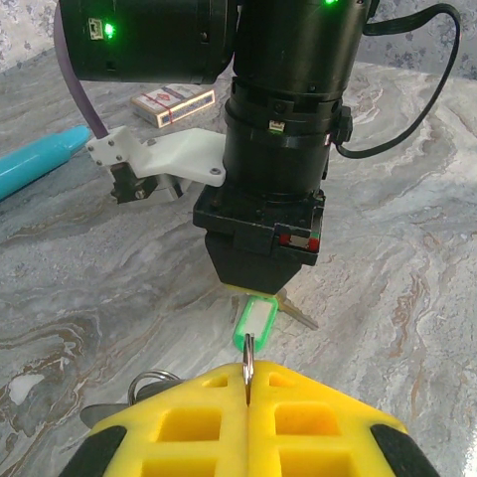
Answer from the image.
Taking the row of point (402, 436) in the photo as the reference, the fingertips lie above it.
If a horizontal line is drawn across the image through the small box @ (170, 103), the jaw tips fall below it.
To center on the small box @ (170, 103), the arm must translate left.
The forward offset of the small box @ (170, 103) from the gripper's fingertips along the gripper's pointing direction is 42.2 cm.
